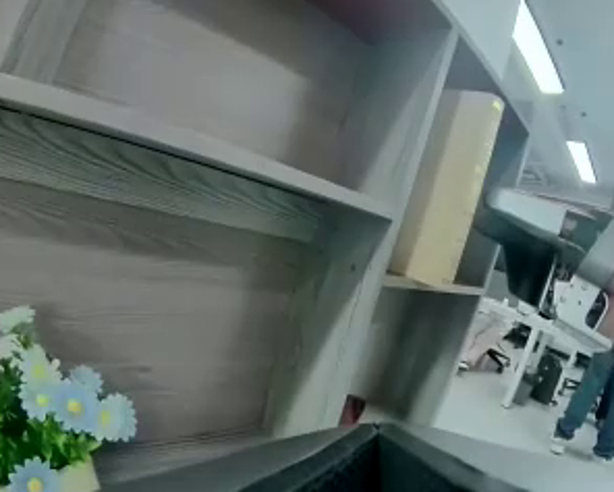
Question: Between pixel x=355, y=148 and pixel x=249, y=322, what's the distance (cm)?
Answer: Around 24.8 centimetres

Question: What's the range from the camera to pixel x=590, y=189 (cm)?
Answer: Around 354.5 centimetres

Question: How far off is pixel x=399, y=216 from whoever took this picture (cm)?
Answer: Around 29.4 centimetres

Question: What's the camera depth reading for pixel x=355, y=148 (cm)?
Answer: Around 35.9 centimetres

Question: Please tell me the depth of pixel x=204, y=287 as seen from the camera. Answer in cm.
Answer: Around 35.2 centimetres

Question: is the camera less than 20 centimetres away from pixel x=332, y=67
Answer: Nope

Question: Could you figure out which of pixel x=249, y=322 and pixel x=503, y=358 is farther away?
Answer: Pixel x=503, y=358

Question: If you stretched a string from pixel x=590, y=189 straight to pixel x=204, y=287, how long would it be (cm)?
Answer: Around 552.3 centimetres

